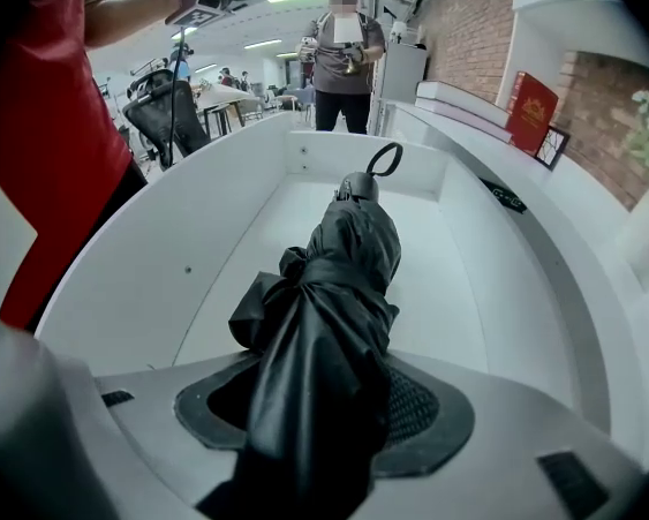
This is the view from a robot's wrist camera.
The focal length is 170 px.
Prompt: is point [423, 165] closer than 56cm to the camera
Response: Yep.

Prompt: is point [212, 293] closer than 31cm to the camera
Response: Yep.

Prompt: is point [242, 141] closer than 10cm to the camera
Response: Nope.

